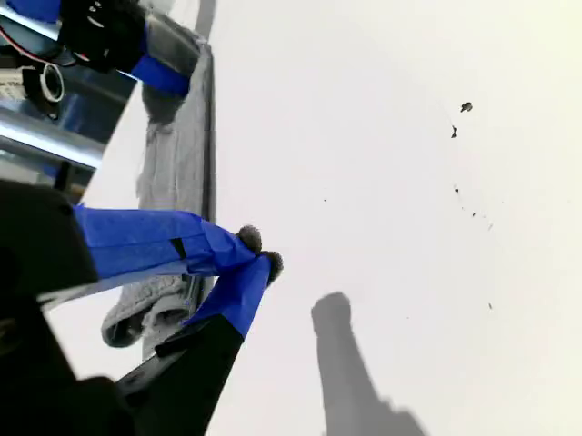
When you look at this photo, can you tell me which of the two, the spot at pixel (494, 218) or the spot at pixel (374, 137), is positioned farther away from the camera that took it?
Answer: Looks like the spot at pixel (374, 137).
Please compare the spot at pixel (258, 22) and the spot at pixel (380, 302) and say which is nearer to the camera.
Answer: The closer one is the spot at pixel (380, 302).
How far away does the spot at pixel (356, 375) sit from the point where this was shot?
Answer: Looks like 14 cm.
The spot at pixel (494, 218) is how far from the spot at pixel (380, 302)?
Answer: Just about 5 cm.
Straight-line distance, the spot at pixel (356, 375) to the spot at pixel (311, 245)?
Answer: About 6 cm.
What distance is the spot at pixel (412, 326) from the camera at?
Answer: 13 cm, roughly.
